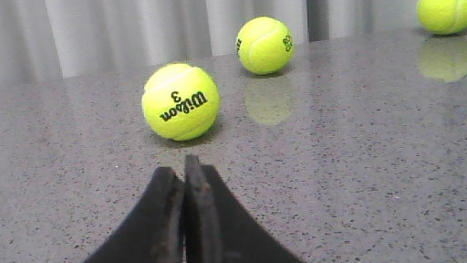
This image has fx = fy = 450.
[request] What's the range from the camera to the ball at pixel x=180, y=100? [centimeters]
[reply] 36.6 centimetres.
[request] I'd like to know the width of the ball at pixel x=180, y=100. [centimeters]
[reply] 6.7 centimetres.
